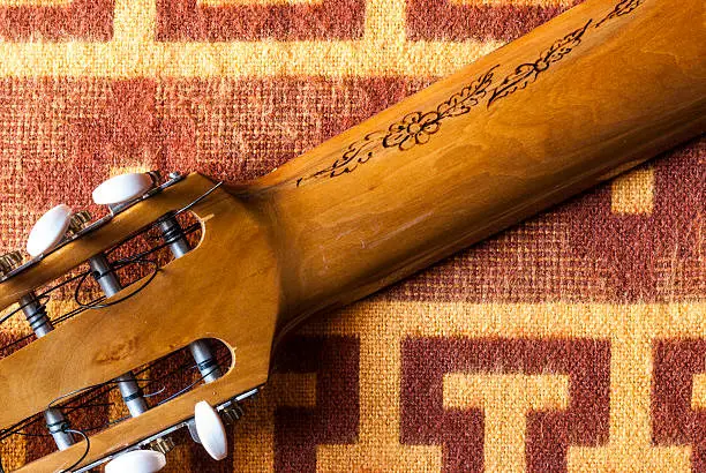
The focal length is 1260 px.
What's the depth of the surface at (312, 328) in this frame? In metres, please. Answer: 0.559 metres
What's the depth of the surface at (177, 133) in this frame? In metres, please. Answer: 0.561 metres
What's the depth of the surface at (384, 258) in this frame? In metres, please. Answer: 0.526 metres
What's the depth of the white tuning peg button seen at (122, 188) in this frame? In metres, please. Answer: 0.497 metres
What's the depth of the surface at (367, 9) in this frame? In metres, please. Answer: 0.562 metres
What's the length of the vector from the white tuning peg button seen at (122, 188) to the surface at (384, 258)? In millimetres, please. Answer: 112 millimetres
